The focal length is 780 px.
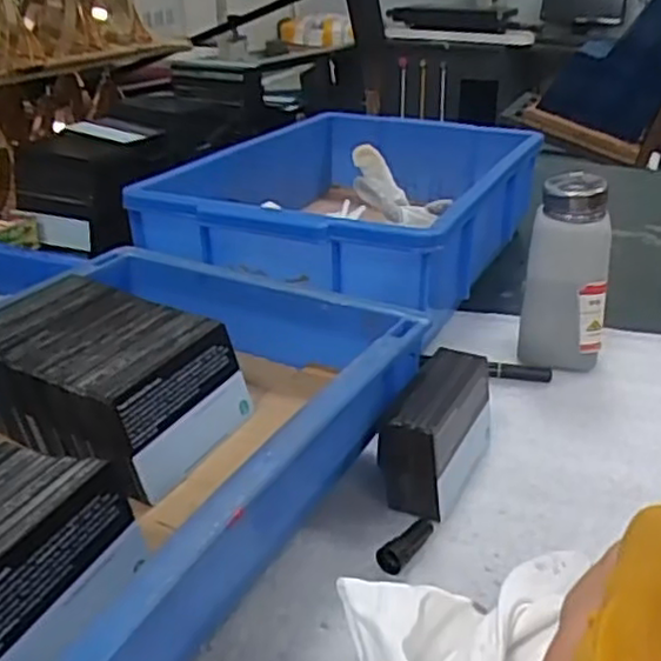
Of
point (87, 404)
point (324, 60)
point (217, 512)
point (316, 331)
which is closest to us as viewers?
point (217, 512)

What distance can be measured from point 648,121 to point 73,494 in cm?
184.9

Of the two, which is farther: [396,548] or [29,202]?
[29,202]

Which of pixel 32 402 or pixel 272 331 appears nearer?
pixel 32 402

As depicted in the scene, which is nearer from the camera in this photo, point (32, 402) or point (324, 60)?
point (32, 402)

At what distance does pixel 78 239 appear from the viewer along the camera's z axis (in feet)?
2.134

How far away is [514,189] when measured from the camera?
0.679 metres

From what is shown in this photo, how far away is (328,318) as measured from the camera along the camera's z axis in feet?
1.424

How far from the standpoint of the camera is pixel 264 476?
293mm

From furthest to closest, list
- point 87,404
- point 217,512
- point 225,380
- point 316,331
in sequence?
1. point 316,331
2. point 225,380
3. point 87,404
4. point 217,512

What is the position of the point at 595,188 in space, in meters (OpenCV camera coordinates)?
(0.166, -0.089, 0.481)

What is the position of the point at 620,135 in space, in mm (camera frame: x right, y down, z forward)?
(708, -475, 1870)

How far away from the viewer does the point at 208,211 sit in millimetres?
526

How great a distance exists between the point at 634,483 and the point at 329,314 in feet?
0.616

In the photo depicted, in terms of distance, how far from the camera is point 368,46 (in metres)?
0.969

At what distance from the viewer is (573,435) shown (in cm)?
45.7

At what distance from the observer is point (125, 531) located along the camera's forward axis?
0.990 feet

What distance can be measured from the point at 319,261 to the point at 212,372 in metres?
0.158

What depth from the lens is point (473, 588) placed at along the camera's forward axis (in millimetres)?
352

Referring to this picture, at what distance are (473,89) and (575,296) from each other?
249.6 centimetres

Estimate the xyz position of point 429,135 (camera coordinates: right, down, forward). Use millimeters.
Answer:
(103, -202, 800)

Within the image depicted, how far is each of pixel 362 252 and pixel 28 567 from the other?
301 mm
